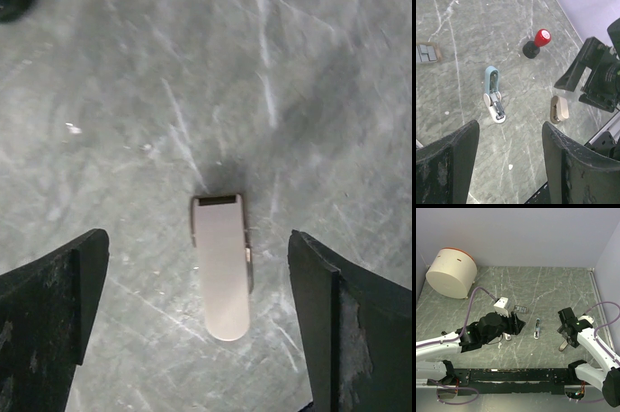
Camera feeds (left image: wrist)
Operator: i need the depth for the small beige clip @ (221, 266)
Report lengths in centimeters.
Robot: roughly 17.9 cm
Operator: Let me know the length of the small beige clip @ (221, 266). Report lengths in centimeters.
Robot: roughly 6.9 cm
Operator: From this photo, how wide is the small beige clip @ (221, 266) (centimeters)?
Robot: roughly 2.5 cm
